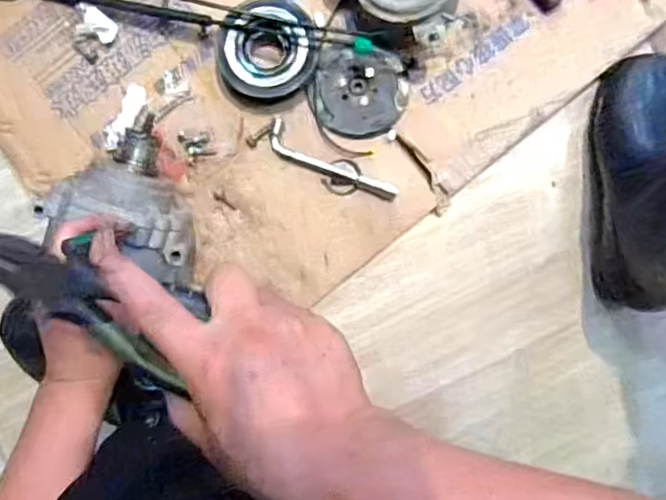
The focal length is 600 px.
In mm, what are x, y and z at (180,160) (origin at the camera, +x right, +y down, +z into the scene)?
(-162, -96, 619)

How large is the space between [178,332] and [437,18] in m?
0.411

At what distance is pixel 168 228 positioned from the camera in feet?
1.698

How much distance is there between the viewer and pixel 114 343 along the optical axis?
1.018ft

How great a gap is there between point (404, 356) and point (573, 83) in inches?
12.75

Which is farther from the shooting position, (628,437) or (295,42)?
(628,437)

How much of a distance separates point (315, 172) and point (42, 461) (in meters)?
0.370

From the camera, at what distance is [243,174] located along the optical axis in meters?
0.626

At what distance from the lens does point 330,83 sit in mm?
617

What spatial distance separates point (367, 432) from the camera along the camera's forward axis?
11.70 inches

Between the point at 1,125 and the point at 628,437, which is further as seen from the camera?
the point at 628,437

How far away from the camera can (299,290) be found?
63.4 cm

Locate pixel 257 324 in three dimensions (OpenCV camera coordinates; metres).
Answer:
(-0.038, 0.036, 0.301)

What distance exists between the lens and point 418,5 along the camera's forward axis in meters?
0.556

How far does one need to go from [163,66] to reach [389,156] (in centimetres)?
26.0

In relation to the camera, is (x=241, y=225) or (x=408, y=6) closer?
(x=408, y=6)

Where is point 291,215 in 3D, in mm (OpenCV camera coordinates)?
(-45, -37, 630)

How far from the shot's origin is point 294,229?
0.631m

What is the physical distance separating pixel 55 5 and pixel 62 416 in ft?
1.478

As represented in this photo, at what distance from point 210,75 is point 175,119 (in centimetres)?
6.2

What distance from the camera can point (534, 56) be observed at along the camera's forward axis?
2.077ft
